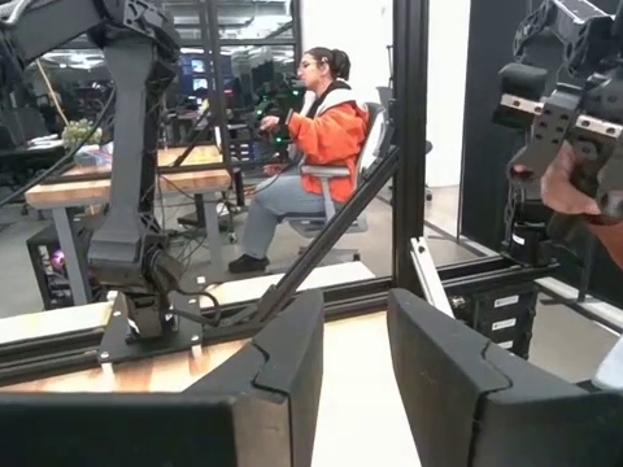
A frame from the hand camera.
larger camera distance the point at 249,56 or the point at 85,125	the point at 249,56
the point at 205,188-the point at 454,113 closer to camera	the point at 205,188
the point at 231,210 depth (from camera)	11 feet
